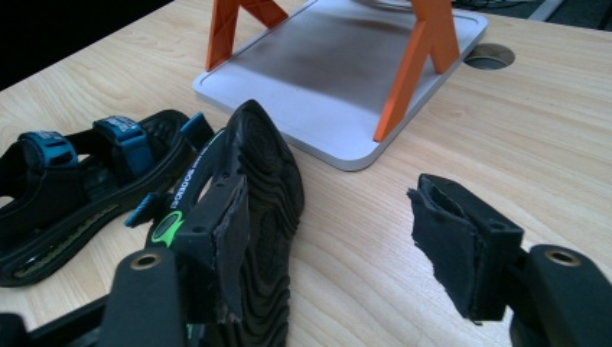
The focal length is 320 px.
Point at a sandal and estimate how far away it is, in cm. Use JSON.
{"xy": [71, 193], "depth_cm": 23.0}
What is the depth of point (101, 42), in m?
0.522
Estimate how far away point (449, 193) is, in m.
0.085
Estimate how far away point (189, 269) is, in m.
0.068
